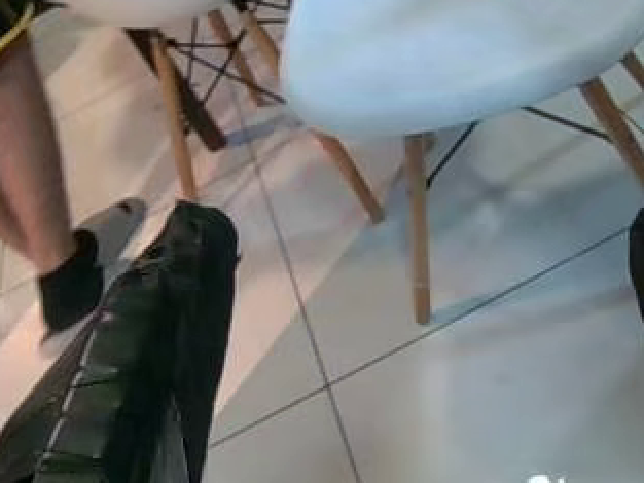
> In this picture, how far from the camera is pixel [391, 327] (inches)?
About 44.9 inches
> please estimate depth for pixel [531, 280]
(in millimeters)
About 1092 millimeters
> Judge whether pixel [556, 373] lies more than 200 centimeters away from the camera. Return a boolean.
False
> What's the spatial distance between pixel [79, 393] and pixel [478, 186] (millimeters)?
About 1200 millimeters
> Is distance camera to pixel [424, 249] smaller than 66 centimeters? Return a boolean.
False
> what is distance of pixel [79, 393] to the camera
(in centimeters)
About 7.3 centimeters
